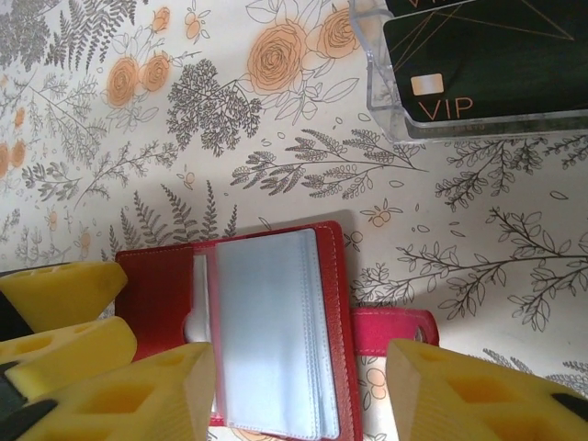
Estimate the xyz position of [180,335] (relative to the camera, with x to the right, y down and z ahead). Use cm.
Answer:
(-6.8, 6.8, 20.9)

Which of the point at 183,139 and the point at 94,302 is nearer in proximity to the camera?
the point at 94,302

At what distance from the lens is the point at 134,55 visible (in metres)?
0.274

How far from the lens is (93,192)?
0.289 metres

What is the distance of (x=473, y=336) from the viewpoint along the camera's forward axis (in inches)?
5.60

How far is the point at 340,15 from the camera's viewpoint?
0.604 ft

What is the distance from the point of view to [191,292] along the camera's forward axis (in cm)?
20.9

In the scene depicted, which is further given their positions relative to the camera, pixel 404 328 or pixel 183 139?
pixel 183 139

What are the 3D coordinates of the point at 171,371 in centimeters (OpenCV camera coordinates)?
(-2.6, 3.1, 7.4)

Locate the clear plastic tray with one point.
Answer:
[377, 101]

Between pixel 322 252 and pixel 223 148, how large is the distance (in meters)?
0.094

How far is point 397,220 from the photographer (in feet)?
0.530

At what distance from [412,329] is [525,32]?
0.115 meters

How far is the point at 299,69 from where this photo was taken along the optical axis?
194 millimetres

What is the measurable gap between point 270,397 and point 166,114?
0.633 feet

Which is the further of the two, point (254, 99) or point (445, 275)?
point (254, 99)

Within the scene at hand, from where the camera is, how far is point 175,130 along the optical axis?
24.3 cm

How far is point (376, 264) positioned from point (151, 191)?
6.63 inches
